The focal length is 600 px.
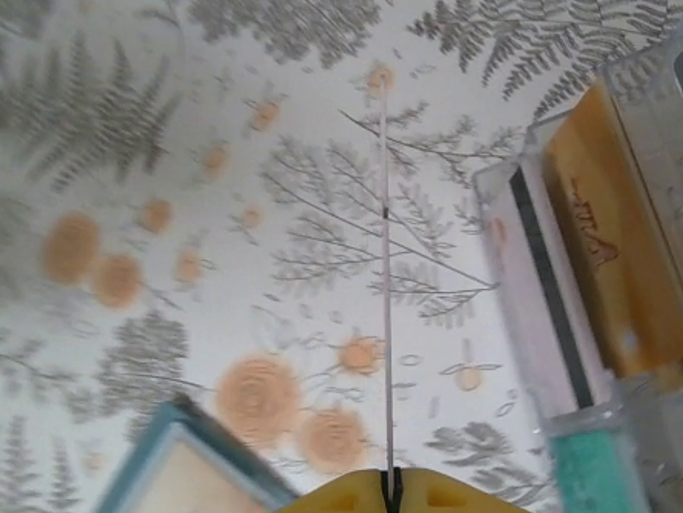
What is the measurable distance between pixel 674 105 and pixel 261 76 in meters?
0.212

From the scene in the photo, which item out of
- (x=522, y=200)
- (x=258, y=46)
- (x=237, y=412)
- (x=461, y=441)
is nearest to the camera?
(x=522, y=200)

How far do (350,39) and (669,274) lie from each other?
207 millimetres

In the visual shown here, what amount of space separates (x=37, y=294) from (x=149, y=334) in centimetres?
8.2

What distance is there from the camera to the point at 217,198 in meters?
0.311

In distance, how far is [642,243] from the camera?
0.539ft

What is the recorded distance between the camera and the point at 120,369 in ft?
1.005

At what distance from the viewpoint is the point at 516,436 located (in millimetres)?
228

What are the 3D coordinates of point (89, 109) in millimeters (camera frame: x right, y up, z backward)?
(-147, 86, -362)

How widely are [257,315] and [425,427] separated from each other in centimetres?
9.5

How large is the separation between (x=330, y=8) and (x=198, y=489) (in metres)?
0.243

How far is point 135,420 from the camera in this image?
0.296m

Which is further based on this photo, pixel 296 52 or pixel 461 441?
pixel 296 52

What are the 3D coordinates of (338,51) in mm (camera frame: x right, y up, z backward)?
(-1, 104, -307)

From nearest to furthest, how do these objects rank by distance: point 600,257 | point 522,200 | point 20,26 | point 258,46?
point 600,257, point 522,200, point 258,46, point 20,26

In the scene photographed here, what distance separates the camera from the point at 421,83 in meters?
0.284

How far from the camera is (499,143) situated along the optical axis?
26.2cm

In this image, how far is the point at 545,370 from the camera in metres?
0.210

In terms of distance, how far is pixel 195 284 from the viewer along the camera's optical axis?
303 mm

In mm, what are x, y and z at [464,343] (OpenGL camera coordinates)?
(51, -36, -245)

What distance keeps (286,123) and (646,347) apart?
0.204 meters

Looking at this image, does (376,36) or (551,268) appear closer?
(551,268)

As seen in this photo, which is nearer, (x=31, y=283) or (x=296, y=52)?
(x=296, y=52)
